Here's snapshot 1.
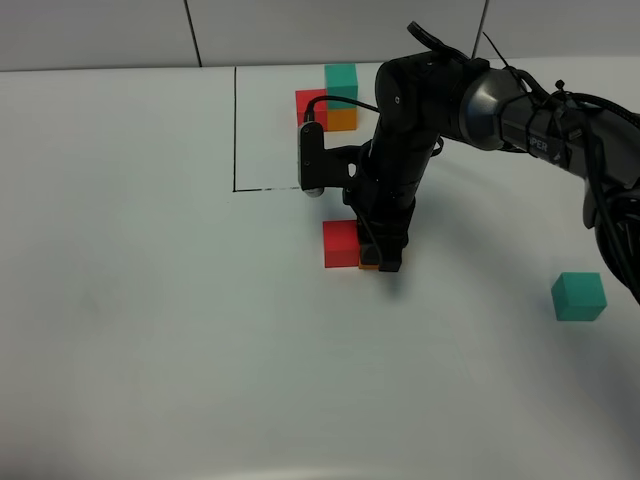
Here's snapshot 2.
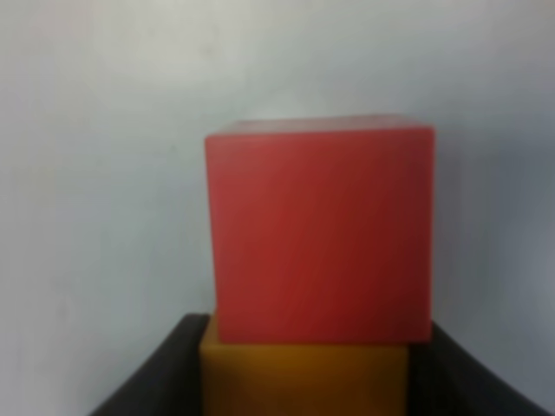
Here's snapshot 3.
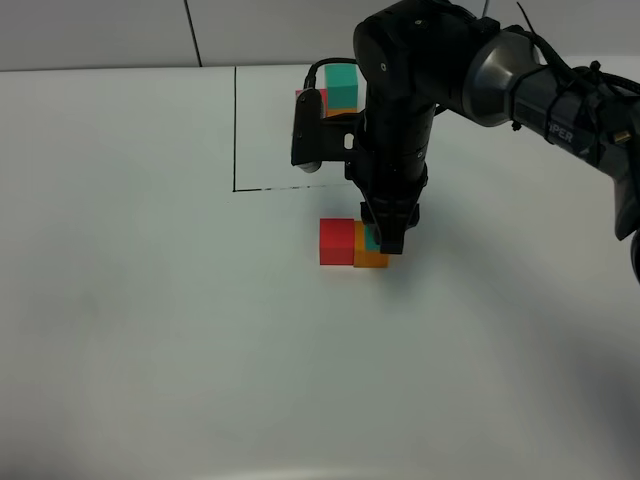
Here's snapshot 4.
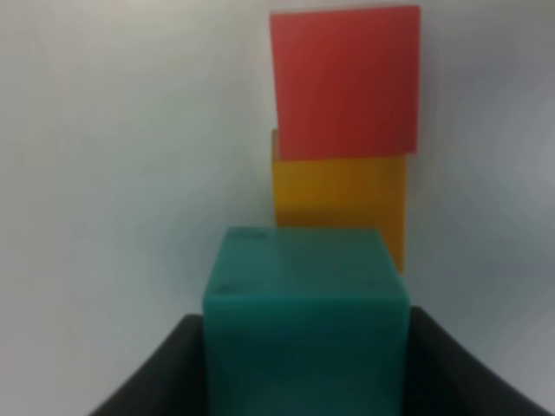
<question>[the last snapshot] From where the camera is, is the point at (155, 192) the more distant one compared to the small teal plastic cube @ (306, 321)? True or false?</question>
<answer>true</answer>
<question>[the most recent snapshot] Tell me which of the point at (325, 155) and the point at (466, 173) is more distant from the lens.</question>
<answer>the point at (466, 173)</answer>
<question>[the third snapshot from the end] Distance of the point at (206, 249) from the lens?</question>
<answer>131 mm</answer>
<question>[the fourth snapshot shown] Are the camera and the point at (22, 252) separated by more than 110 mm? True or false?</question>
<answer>true</answer>
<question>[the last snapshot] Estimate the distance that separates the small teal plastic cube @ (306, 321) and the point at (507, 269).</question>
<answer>119 mm</answer>
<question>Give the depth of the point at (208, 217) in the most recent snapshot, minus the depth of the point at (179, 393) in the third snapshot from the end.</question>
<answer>105 mm</answer>
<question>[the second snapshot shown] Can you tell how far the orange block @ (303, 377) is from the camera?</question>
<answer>99 mm</answer>
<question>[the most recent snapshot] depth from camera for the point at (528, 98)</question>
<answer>185 mm</answer>
